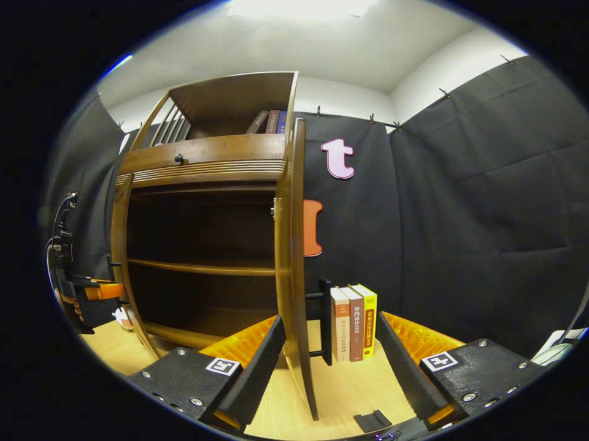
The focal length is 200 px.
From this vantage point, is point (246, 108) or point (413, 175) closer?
point (246, 108)

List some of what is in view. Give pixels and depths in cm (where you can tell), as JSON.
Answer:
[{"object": "desk", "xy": [356, 386]}, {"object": "shoe cabinet", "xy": [203, 158], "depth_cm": 44.3}]

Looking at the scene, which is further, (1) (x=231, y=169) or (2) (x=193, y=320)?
(2) (x=193, y=320)

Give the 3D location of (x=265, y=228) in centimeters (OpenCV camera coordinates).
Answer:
(-12.5, 3.7, 84.7)

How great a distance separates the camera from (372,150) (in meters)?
1.160

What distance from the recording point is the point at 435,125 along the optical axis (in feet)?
2.692

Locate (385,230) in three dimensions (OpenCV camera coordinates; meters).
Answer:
(0.526, 0.066, 1.049)

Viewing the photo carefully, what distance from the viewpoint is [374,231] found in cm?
103.8

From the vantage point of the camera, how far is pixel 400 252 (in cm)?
103.5

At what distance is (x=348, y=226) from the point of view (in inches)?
40.39

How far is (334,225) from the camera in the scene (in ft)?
3.343

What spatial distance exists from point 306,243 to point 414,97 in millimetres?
2329

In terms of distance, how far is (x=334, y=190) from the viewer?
105.7 cm

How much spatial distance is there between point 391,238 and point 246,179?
93.2 cm

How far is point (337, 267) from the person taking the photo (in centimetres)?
98.0

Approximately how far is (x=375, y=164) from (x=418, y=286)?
905mm

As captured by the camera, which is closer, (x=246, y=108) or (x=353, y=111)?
(x=246, y=108)

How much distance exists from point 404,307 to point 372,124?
1486 mm
